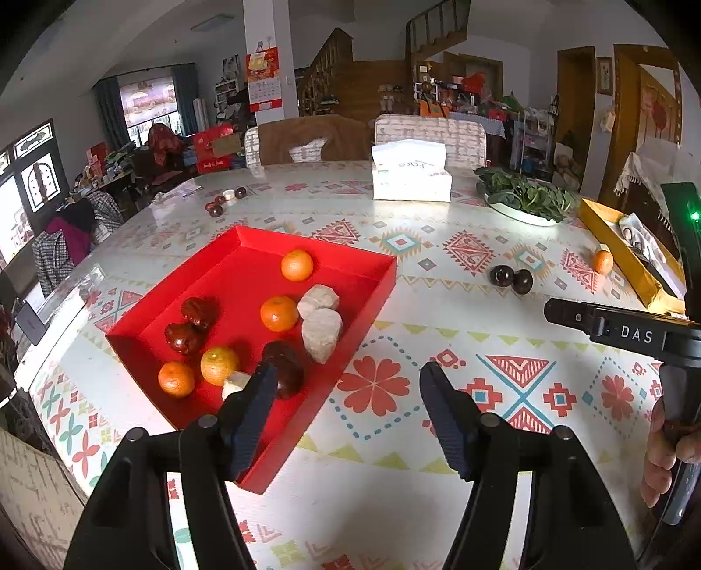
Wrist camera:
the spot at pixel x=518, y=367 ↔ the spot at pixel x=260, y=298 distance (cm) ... 25.9
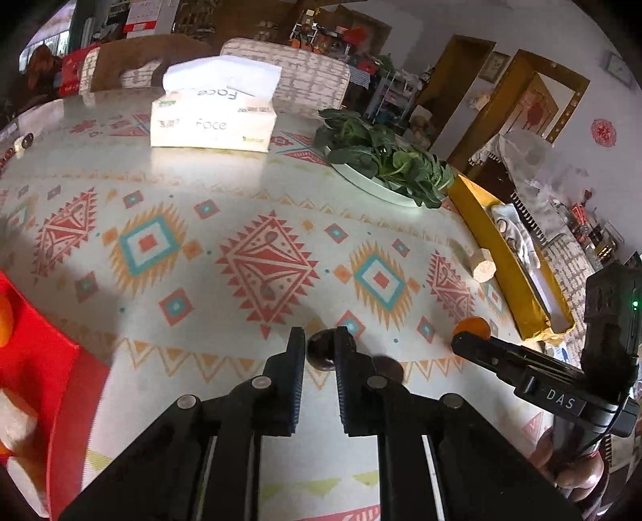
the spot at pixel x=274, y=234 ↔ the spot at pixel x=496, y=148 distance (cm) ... 179.1
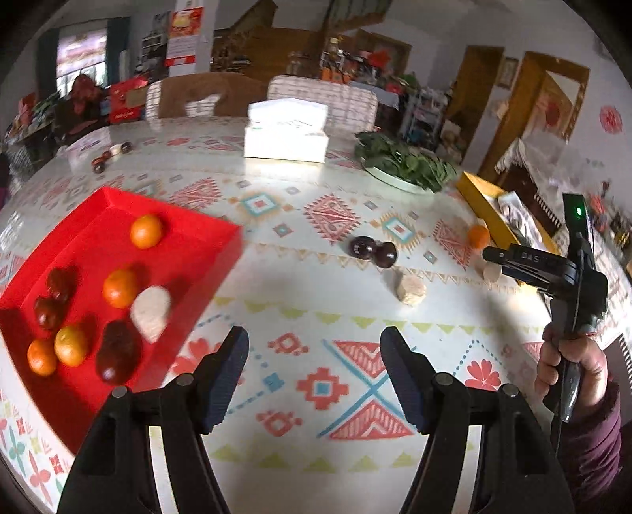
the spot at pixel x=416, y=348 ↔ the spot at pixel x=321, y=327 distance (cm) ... 8.6
